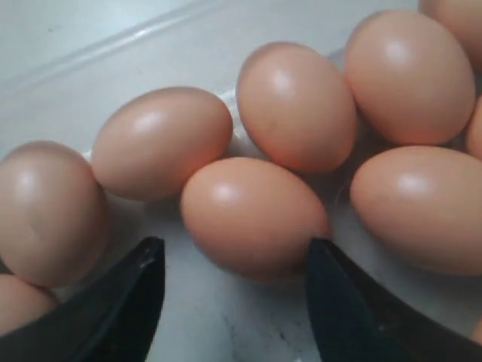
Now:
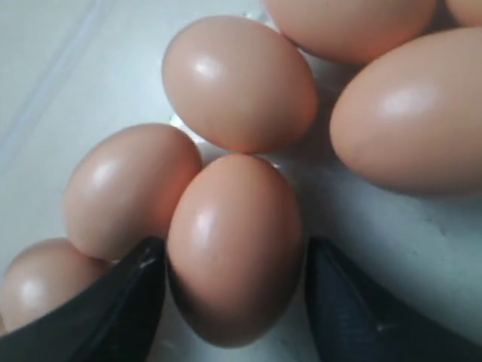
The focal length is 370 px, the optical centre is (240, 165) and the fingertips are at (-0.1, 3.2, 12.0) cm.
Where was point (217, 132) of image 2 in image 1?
[270, 136]
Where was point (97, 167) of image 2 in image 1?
[144, 114]
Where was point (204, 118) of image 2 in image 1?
[270, 119]
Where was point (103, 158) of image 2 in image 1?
[152, 108]
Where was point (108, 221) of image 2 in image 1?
[134, 162]
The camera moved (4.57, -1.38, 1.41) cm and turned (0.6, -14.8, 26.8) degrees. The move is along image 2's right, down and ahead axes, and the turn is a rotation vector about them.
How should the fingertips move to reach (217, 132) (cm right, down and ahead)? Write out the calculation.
Same point in image 1: (270, 136)
Lens distortion: small
Corrected for the turn = (270, 136) rotated by (-0.6, 14.8, -26.8) degrees = (350, 105)
Shift in x = 350 - 217 = 133 px
Pixels from centre = 350 - 240 = 110 px
Depth = (focal length * move right - pixels from centre * move ahead) / shift = (370 * 4.57 - 110 * 1.41) / 133 = (1690.9 - 155.1) / 133 = 1535.8 / 133 = 11.5 cm
Right of the camera = (x - centre x) * depth / focal length = (217 - 240) * 11.5 / 370 = -0.7 cm
Down from the camera = (y - centre y) * depth / focal length = (132 - 165) * 11.5 / 370 = -1.0 cm
From the fingertips = (right, down, depth) - fingertips = (-0.7, -1.0, 11.5) - (-0.1, 3.2, 12.0) = (-0.6, -4.2, -0.5) cm
If I closed now, would that point be between the fingertips? no
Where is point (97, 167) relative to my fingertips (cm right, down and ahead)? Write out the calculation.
Same point in image 1: (144, 114)
Lens distortion: small
Corrected for the turn = (144, 114) rotated by (-0.6, 14.8, -26.8) degrees = (227, 145)
Shift in x = 227 - 97 = 130 px
Pixels from centre = 227 - 240 = -13 px
Depth = (focal length * move right - pixels from centre * move ahead) / shift = (370 * 4.57 - (-13) * 1.41) / 130 = (1690.9 - (-18.33)) / 130 = 1709.23 / 130 = 13.1 cm
Right of the camera = (x - centre x) * depth / focal length = (97 - 240) * 13.1 / 370 = -5.1 cm
Down from the camera = (y - centre y) * depth / focal length = (167 - 165) * 13.1 / 370 = 0.1 cm
From the fingertips = (right, down, depth) - fingertips = (-5.1, 0.1, 13.1) - (-0.1, 3.2, 12.0) = (-5.0, -3.1, 1.1) cm
If I closed now, would that point be between the fingertips? no
